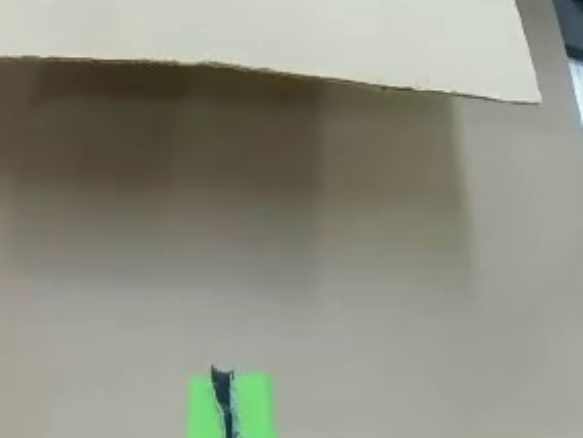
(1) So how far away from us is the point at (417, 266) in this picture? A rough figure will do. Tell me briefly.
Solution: The point at (417, 266) is at a depth of 379 mm.
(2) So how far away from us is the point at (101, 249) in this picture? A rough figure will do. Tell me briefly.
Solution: The point at (101, 249) is at a depth of 352 mm.
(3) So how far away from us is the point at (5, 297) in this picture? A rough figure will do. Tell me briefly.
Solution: The point at (5, 297) is at a depth of 334 mm.
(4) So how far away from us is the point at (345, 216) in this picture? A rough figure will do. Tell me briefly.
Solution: The point at (345, 216) is at a depth of 384 mm.
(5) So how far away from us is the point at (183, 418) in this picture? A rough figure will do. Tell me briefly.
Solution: The point at (183, 418) is at a depth of 326 mm.
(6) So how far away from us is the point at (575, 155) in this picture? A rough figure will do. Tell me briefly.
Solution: The point at (575, 155) is at a depth of 428 mm.
